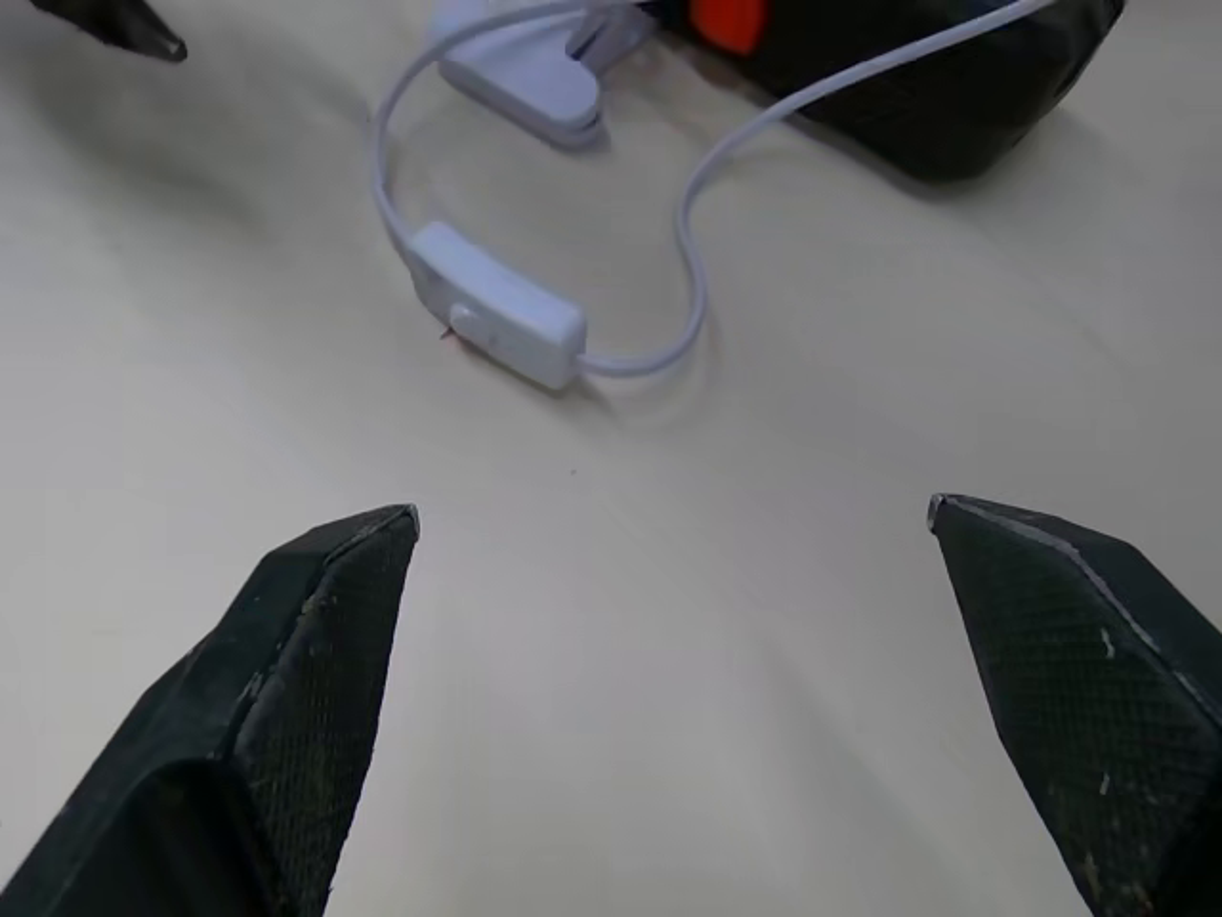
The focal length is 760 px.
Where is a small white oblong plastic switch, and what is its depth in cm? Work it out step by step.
Pixel: (506, 316)
Endpoints: (412, 255), (575, 358)
Span in the image = √((575 - 412)² + (358 - 255)²) = 193 px
Real span ≈ 5.7 cm
Distance from the camera = focal length · real span / span in the image = 760 · 5.7 / 193 = 22.4 cm
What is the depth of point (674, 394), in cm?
23.2
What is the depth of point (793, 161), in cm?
30.2
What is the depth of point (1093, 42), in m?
0.280
